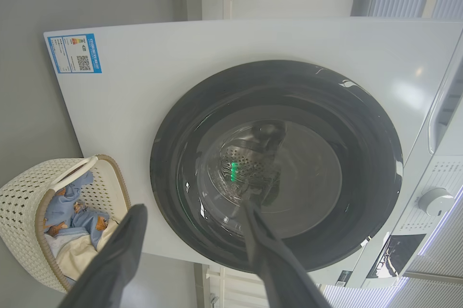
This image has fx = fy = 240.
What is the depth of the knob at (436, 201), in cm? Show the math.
Physical span ≈ 5.3 cm
Edges: (426, 213), (447, 190)
Apparent span = √((447 - 426)² + (213 - 190)²) = 31 px
Depth = focal length · physical span / apparent span = 240 · 5.3 / 31 = 41.0 cm
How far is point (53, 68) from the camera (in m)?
0.469
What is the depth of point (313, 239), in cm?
50.5
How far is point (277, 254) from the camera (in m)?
0.079
